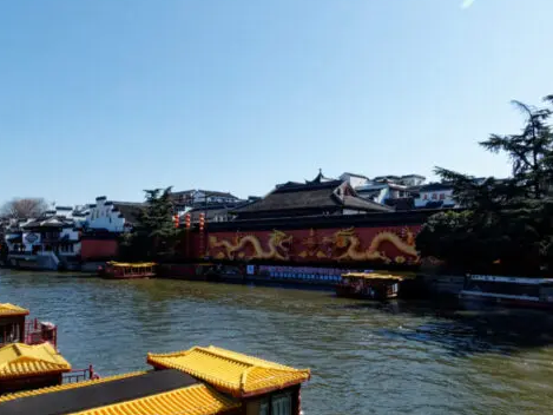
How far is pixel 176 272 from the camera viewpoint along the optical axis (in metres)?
55.9

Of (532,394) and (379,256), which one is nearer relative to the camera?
(532,394)

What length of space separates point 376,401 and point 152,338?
11.7 meters

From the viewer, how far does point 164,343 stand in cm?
2138

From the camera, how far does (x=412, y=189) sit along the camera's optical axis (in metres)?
71.9

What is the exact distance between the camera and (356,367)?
18155 mm

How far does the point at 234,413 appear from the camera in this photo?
8429 millimetres

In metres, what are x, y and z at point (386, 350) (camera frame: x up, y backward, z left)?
(-6.02, -20.86, -4.46)

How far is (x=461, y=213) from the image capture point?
1522 inches

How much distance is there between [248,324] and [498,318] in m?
14.1

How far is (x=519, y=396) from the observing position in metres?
15.4

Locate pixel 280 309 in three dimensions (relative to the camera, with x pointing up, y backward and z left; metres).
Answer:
(-6.77, -32.19, -0.11)

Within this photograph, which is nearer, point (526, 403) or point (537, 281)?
point (526, 403)

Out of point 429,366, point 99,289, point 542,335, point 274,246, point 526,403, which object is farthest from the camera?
point 274,246

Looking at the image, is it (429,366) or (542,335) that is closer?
(429,366)

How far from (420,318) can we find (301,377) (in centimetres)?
2102

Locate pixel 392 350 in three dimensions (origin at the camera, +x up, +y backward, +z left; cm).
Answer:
(-602, -2088, -471)

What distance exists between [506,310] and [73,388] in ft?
97.4

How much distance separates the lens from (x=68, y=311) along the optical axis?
98.4 feet

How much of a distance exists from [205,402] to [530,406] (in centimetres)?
1073

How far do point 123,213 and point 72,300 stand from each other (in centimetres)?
3454

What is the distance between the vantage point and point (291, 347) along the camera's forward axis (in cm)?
2119

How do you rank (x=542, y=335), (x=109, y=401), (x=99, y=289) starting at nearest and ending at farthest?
(x=109, y=401), (x=542, y=335), (x=99, y=289)
